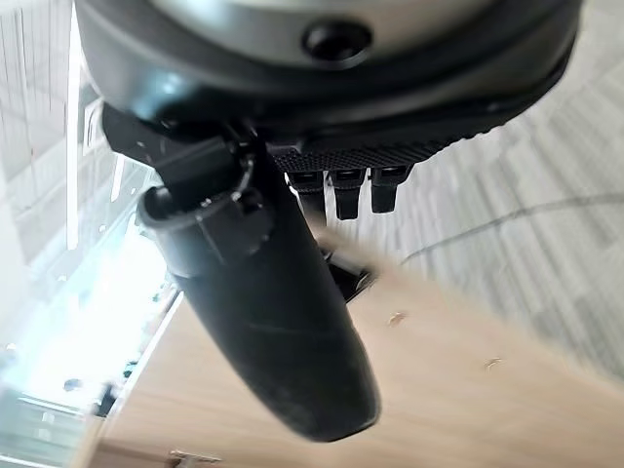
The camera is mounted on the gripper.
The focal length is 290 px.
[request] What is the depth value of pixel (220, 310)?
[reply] About 60 mm.
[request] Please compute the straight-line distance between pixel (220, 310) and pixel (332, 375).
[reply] About 33 mm.
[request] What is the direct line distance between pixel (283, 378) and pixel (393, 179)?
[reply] About 87 mm.
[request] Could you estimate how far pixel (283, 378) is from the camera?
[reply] About 70 mm.
